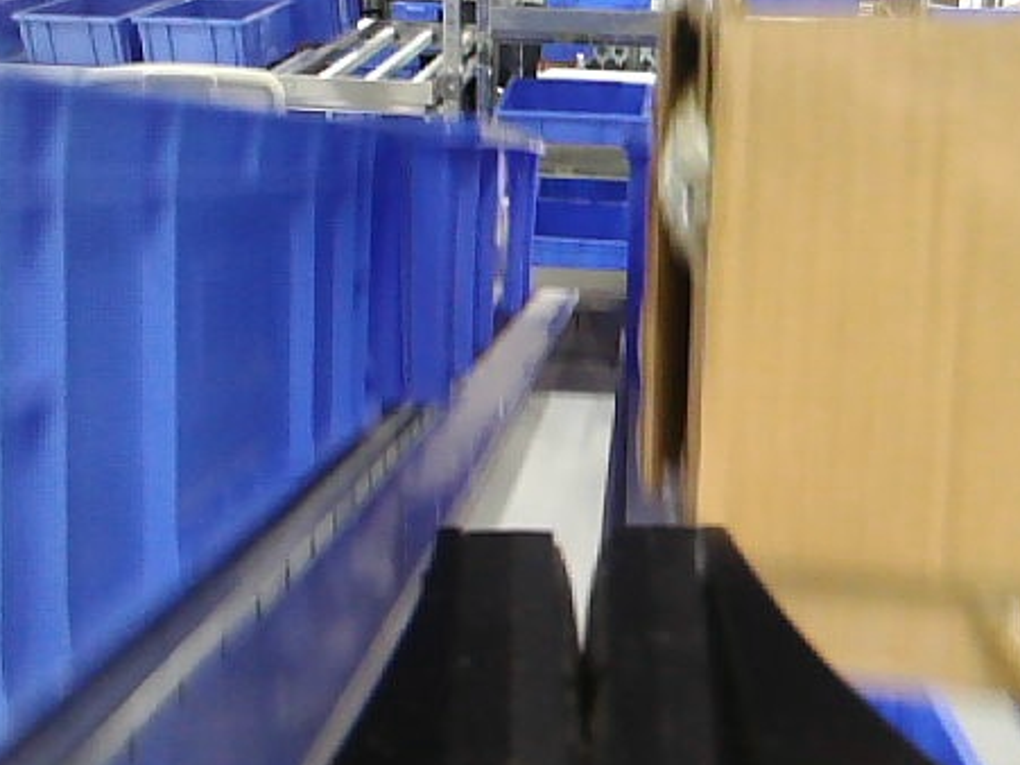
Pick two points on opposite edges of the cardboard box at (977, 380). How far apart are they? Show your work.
Physical size: about 17.3 cm
Endpoints: (967, 679), (990, 17)
Size in pixels = sqrt((990 - 967)^2 + (679 - 17)^2) = 662 px
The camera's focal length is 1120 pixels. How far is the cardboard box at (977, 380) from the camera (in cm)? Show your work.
Distance = focal length * physical size / size in pixels = 1120 * 17.3 / 662 = 29.3 cm
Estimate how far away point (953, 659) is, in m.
0.302
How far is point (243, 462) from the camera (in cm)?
41.2
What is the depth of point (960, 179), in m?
0.285
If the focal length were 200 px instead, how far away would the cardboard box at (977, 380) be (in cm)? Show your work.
Distance = focal length * physical size / size in pixels = 200 * 17.3 / 662 = 5.2 cm
